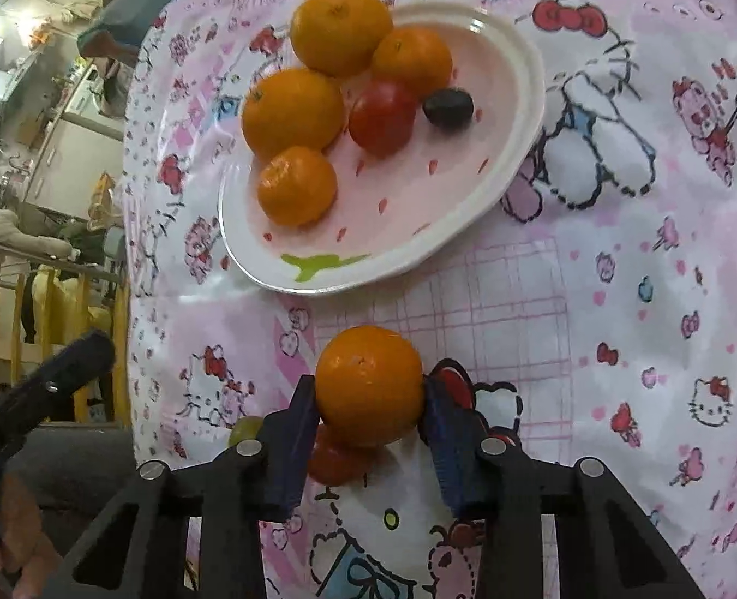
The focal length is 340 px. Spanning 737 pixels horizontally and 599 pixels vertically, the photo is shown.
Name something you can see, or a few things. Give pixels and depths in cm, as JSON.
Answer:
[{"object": "white plate", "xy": [384, 269], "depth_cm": 11.9}, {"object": "dark grape", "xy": [447, 107], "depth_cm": 13.4}, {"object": "red tomato", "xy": [383, 117], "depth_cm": 14.6}, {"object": "small yellow-green fruit", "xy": [245, 427], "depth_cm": 15.9}, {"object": "small tangerine", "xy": [368, 384], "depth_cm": 10.3}]

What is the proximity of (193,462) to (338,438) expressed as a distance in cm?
14.6

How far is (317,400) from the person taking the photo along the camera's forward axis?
0.363ft

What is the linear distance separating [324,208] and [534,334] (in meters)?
0.12

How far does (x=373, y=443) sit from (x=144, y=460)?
0.815 feet

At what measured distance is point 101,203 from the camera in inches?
57.13

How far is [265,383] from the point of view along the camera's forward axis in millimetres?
181

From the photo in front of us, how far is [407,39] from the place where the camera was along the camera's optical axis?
0.449 ft

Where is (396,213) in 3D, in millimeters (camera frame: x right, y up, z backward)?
(13, 40, -155)

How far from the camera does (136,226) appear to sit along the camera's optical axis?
1.177 feet

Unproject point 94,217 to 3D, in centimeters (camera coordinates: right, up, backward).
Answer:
(-165.1, 48.9, -148.0)

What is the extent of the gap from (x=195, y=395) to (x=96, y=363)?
0.310ft

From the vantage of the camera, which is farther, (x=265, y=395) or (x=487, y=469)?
(x=265, y=395)

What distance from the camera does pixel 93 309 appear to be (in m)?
1.37

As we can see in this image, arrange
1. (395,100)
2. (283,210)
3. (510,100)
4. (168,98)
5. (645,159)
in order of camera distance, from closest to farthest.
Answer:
(645,159) → (510,100) → (395,100) → (283,210) → (168,98)

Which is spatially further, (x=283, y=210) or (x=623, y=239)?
(x=283, y=210)

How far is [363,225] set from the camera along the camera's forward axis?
163 mm

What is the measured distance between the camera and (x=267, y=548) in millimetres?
144
